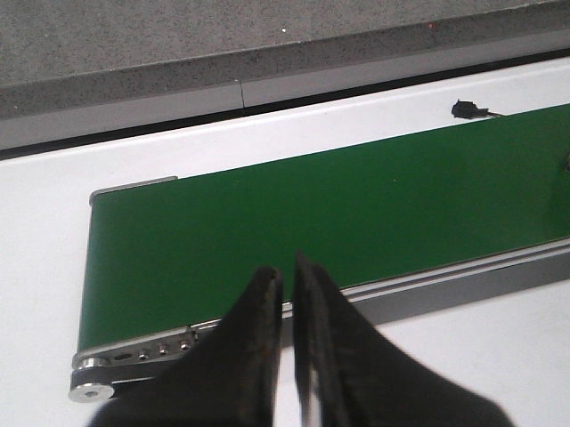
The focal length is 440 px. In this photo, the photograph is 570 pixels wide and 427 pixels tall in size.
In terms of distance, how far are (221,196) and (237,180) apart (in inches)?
0.92

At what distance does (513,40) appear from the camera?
1.965ft

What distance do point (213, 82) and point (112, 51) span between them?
0.399 ft

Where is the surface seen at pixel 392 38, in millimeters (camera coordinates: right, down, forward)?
(132, -192, 543)

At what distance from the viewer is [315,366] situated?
0.080 m

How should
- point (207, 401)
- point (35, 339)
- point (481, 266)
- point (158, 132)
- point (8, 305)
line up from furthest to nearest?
point (158, 132) → point (8, 305) → point (35, 339) → point (481, 266) → point (207, 401)

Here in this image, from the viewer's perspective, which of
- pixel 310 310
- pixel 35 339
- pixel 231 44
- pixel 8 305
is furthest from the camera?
pixel 231 44

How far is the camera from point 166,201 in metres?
0.389

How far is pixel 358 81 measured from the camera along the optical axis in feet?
1.931

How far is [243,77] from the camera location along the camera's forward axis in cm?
54.2

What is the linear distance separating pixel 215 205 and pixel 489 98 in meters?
0.408

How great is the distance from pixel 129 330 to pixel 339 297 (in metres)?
0.252

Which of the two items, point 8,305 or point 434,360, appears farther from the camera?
point 8,305

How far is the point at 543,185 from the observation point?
0.376 m

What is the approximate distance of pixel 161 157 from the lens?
1.750ft

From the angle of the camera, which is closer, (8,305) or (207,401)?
(207,401)

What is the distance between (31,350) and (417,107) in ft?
1.648

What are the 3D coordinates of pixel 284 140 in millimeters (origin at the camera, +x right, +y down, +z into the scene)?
(-2, -67, 546)

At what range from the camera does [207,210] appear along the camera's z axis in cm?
38.0

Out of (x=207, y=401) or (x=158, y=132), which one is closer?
(x=207, y=401)

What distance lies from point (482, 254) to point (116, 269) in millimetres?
281

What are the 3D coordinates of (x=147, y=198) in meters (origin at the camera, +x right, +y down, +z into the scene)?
(-0.124, 0.004, 0.392)

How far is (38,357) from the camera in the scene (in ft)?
1.198
